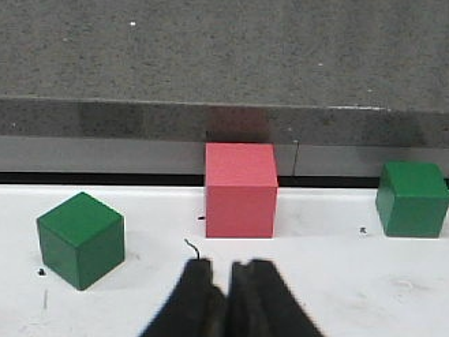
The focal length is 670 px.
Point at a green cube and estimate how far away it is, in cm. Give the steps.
Pixel: (79, 232)
Opposite edges: (47, 264), (118, 213)
Apparent size = √((118 − 47)² + (264 − 213)²) = 87 px
Real size ≈ 7.1 cm
Depth = focal length × real size / apparent size = 670 × 7.1 / 87 = 54.7 cm
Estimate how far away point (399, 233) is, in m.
0.596
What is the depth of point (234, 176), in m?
0.557
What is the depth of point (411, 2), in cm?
79.3
